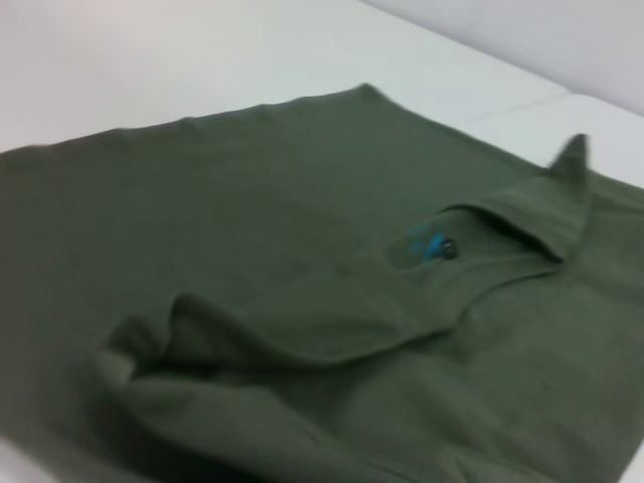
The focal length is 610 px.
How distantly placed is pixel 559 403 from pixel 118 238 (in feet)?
0.882

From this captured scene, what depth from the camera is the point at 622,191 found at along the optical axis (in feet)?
1.909

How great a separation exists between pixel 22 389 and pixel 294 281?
15.9 centimetres

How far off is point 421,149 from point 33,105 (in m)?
0.342

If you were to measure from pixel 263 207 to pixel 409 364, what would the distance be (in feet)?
0.555

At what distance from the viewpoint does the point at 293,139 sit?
0.550 metres

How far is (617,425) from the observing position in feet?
1.047

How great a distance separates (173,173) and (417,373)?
0.791ft

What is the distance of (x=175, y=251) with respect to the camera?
1.239 feet

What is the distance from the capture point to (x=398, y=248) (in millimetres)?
425

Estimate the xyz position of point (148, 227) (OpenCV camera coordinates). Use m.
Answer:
(-0.106, -0.011, 0.393)

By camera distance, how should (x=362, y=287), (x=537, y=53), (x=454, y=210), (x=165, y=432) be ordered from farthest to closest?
(x=537, y=53), (x=454, y=210), (x=362, y=287), (x=165, y=432)

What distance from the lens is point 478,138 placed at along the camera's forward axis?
0.638 m

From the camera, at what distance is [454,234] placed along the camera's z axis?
0.451 metres

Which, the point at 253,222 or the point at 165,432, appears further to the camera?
the point at 253,222

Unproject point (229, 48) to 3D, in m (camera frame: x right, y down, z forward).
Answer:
(-0.101, -0.232, 0.729)

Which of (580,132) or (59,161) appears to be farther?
(580,132)

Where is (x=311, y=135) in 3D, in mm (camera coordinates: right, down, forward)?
(-3, -101, 564)

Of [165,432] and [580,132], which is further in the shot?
[580,132]

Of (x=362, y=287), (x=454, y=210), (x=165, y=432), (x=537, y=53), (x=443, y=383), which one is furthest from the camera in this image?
(x=537, y=53)

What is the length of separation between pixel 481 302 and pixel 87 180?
27.8cm

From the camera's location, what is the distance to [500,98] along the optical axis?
2.523ft

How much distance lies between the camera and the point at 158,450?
261 mm
